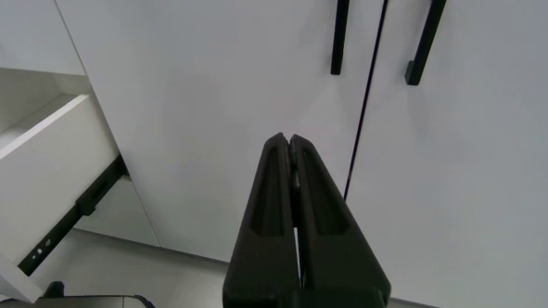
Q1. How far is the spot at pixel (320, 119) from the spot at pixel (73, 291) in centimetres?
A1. ~71.0 cm.

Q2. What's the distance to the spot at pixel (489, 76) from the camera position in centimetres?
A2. ~32.0 cm.

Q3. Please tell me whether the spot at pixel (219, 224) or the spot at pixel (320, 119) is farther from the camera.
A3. The spot at pixel (219, 224).

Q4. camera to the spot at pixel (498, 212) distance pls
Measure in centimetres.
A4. ~43.1 cm.

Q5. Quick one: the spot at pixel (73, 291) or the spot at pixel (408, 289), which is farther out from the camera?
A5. The spot at pixel (73, 291).

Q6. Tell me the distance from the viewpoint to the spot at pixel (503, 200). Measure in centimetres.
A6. ~41.8 cm.

